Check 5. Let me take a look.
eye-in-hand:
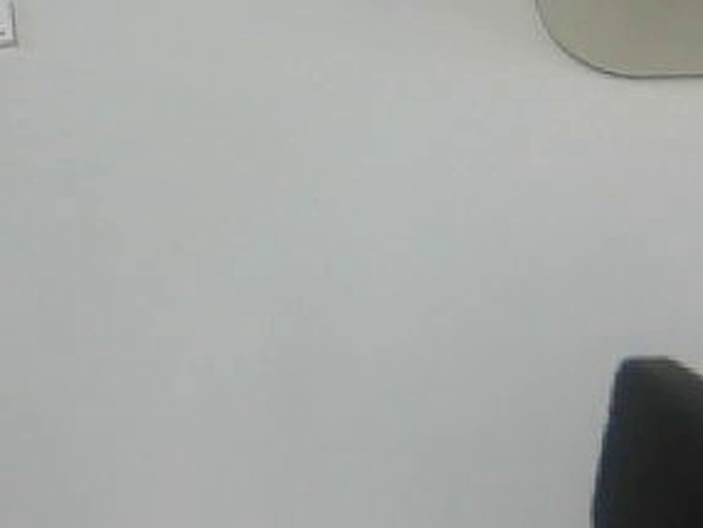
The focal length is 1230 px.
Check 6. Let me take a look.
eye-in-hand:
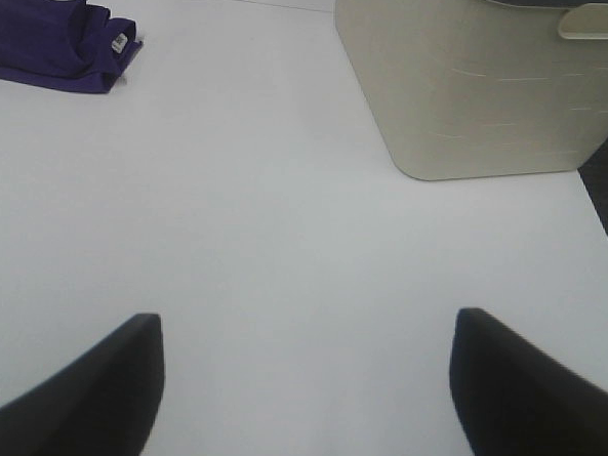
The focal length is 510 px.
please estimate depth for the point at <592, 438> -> The camera is 0.070 m from the point at <592, 438>.
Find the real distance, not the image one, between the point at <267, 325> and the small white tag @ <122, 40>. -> It's about 0.354 m.
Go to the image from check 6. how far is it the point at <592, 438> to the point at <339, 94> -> It's about 0.522 m.
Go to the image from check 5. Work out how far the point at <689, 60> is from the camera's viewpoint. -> The camera is 0.488 m from the point at <689, 60>.
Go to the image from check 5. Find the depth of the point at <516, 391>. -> Looks like 0.407 m.
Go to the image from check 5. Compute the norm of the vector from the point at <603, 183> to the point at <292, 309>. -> Roughly 0.129 m.
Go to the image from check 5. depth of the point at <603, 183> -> The camera is 0.461 m from the point at <603, 183>.
